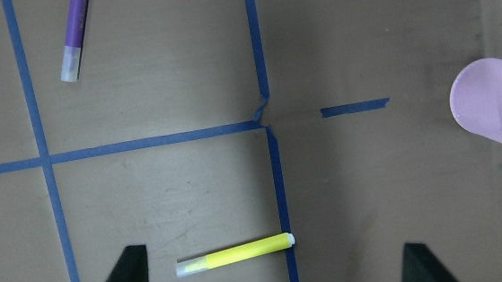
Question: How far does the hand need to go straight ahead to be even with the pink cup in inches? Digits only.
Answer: 8.8

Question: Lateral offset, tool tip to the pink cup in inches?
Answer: right 8.4

